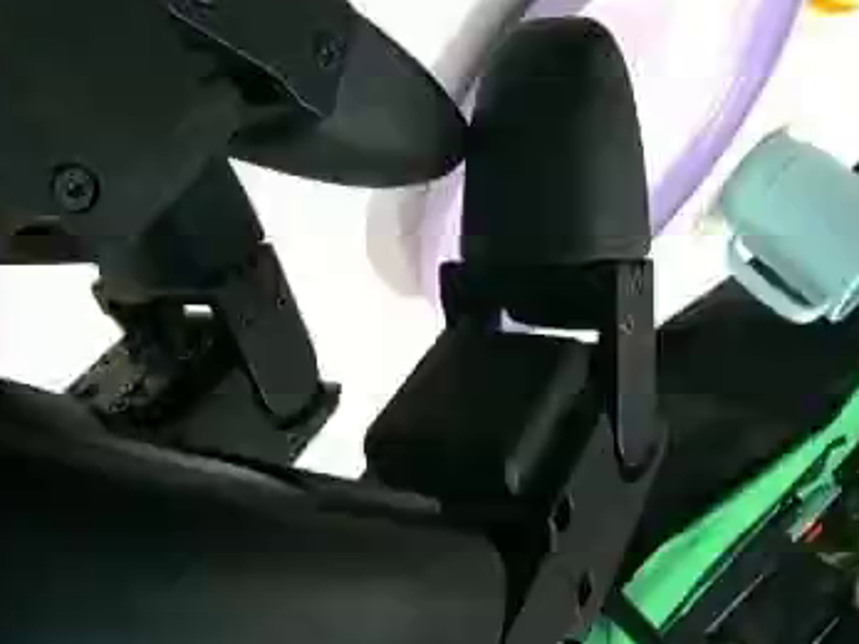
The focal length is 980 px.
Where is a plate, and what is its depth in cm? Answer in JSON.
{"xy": [686, 18], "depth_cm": 37.2}
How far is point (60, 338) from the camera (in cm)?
23.8
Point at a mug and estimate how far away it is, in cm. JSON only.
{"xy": [815, 229], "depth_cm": 54.7}
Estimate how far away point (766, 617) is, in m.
3.150
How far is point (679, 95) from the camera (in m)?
0.410
